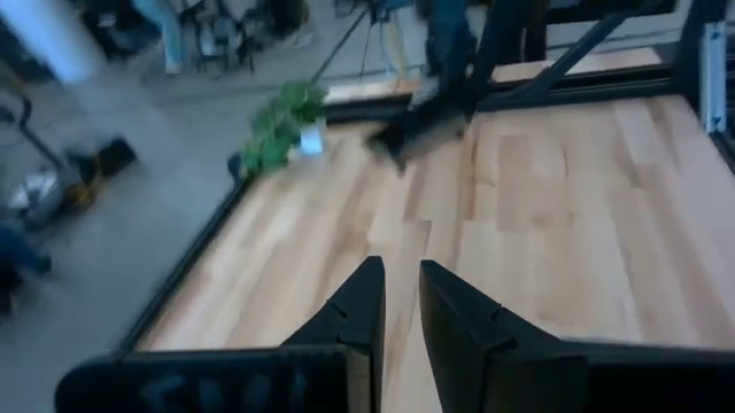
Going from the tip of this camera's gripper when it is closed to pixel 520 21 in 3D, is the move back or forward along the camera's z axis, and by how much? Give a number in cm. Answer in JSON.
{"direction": "forward", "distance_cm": 8.4}

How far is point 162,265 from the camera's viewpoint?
201.7 cm

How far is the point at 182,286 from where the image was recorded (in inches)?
21.97

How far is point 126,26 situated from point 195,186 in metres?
2.832

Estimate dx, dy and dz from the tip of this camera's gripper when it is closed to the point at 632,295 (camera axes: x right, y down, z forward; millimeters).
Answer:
(258, 69, 269)

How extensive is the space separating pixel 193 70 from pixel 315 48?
1509 mm

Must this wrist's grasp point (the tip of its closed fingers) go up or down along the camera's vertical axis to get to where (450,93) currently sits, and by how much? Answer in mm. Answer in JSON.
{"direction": "up", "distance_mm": 83}

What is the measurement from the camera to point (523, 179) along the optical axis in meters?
0.539

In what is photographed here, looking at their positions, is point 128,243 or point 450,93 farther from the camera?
point 128,243

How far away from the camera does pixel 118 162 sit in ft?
10.002

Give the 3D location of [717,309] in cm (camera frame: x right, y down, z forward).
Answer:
(32.7, 9.4, 34.8)

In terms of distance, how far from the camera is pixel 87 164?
9.751 feet

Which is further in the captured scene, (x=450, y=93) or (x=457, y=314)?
(x=450, y=93)

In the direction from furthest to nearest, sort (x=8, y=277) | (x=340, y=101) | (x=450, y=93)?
1. (x=8, y=277)
2. (x=340, y=101)
3. (x=450, y=93)

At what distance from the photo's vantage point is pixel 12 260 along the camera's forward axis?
2.257 meters

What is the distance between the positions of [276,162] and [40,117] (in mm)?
4615

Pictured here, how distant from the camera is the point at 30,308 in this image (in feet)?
6.726

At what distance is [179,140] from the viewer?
10.398 ft

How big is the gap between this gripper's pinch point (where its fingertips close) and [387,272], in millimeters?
376

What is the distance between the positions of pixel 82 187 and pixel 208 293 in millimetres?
3113

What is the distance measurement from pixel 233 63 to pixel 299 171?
13.072 ft

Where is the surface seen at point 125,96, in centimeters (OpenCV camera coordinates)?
(-281.8, -129.9, 423.5)

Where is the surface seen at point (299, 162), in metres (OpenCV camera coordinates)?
(-0.141, -0.093, 0.731)

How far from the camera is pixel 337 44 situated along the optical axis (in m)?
3.895

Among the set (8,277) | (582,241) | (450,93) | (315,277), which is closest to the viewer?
(450,93)

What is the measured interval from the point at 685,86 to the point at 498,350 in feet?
2.385

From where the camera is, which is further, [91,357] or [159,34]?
[159,34]
